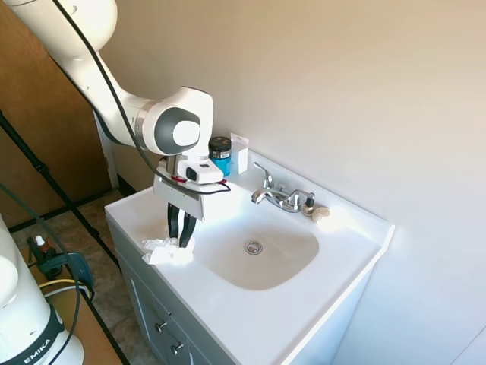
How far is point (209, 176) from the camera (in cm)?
58.1
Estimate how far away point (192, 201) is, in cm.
61.2
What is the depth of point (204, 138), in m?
0.60
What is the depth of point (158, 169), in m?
0.69
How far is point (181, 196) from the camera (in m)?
0.64
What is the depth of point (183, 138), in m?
0.53
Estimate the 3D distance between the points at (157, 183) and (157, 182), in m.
0.004
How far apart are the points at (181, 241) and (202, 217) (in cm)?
11.1
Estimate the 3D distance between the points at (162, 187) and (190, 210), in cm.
11.3
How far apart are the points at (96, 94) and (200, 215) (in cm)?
28.6
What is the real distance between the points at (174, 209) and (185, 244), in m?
0.08
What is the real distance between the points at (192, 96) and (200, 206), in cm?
21.3
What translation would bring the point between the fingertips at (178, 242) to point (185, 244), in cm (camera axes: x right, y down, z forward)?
2.0, -0.1, -2.3
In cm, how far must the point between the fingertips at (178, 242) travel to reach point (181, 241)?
3.2
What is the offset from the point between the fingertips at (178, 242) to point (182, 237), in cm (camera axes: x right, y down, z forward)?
1.5, -1.8, -3.2
